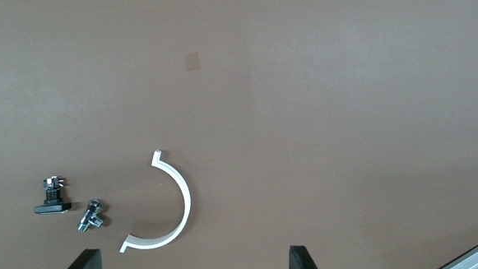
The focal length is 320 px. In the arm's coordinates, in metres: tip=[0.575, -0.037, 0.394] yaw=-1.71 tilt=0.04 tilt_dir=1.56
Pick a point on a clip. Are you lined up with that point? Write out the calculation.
Clip: pixel (187, 200)
Going straight down, the gripper lands at: (221, 148)
Error right in the image ≈ -0.061 m
Error up in the image ≈ -0.089 m
Image right, in the arm's axes = (cos(yaw), sin(yaw)) = (cos(-1.71), sin(-1.71)) = (-0.139, -0.990)
Image up, in the arm's axes = (-sin(yaw), cos(yaw)) = (0.990, -0.139)
Move = error right × image right + error up × image up = -0.061 × (-0.139, -0.990) + (-0.089) × (0.990, -0.139) = (-0.080, 0.073) m
New position = tip + move = (0.575, -0.037) + (-0.080, 0.073) = (0.495, 0.036) m
Distance to move = √((-0.080)² + 0.073²) = 0.108 m
Lined up (within 0.02 m)? 0.108 ≥ 0.02, so no
